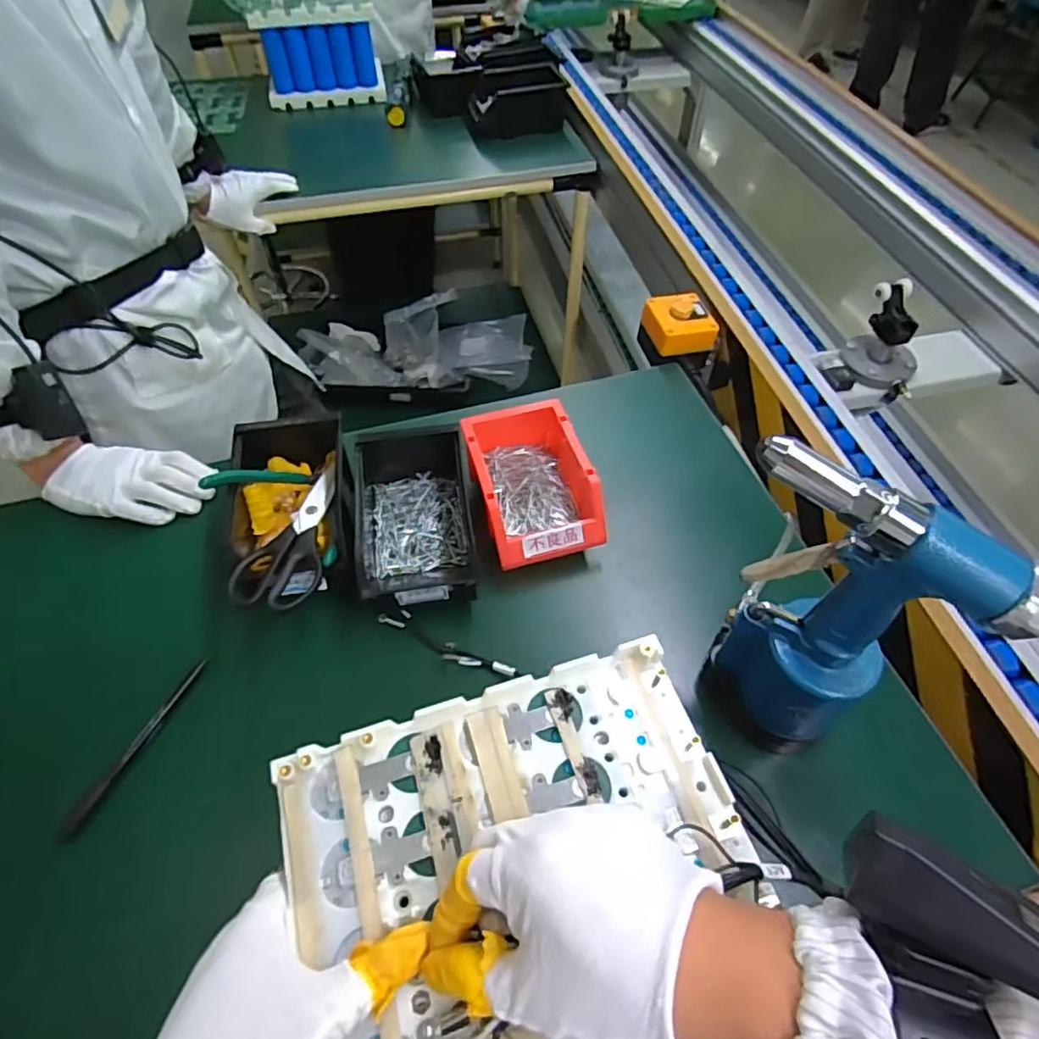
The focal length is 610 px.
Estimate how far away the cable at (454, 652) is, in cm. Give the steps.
Edges: (381, 613), (510, 680)
Real span parallel to the image plane: about 12.9 cm
Span in the image = sqrt((510 - 381)^2 + (680 - 613)^2) = 145 px
Distance = focal length * real span / span in the image = 610 * 12.9 / 145 = 54.3 cm
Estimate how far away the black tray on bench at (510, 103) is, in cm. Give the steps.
Edges: (467, 101), (566, 101)
Real span parallel to the image plane: about 20.9 cm
Span in the image = 566 - 467 = 99 px
Distance = focal length * real span / span in the image = 610 * 20.9 / 99 = 128.8 cm
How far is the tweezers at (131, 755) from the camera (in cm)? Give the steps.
Edges: (203, 660), (59, 842)
Real span parallel to the image plane: about 18.7 cm
Span in the image = sqrt((203 - 59)^2 + (842 - 660)^2) = 232 px
Distance = focal length * real span / span in the image = 610 * 18.7 / 232 = 49.2 cm
